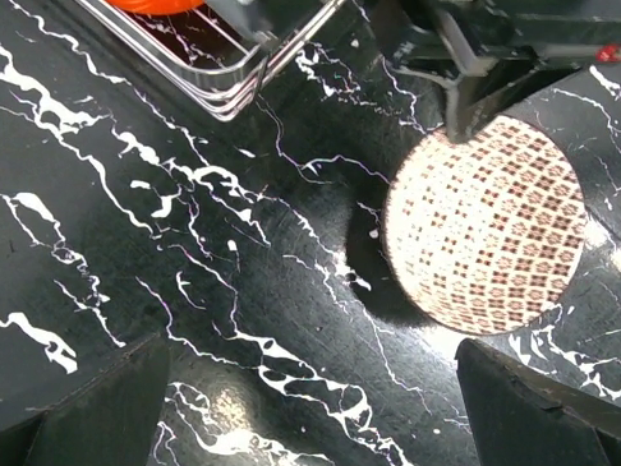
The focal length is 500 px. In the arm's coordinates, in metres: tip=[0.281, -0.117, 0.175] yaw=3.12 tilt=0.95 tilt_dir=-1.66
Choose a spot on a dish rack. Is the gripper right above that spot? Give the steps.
Dish rack: at (201, 56)
Where the gripper would land: (294, 337)
Offset right in the picture ≈ -0.062 m
Offset up in the picture ≈ 0.178 m
Picture right, in the arm's axes = (cos(yaw), sin(yaw)) = (cos(3.12), sin(3.12)) = (-1.000, 0.022)
Picture up, in the arm's axes = (-sin(yaw), cos(yaw)) = (-0.022, -1.000)
Move = offset right × picture right + offset up × picture up = -0.062 × (-1.000, 0.022) + 0.178 × (-0.022, -1.000) = (0.058, -0.179) m
New position = tip + move = (0.281, -0.117) + (0.058, -0.179) = (0.339, -0.296) m
Length of the move = √(0.058² + (-0.179)²) = 0.188 m
Lined up (within 0.02 m)? 0.188 ≥ 0.02, so no
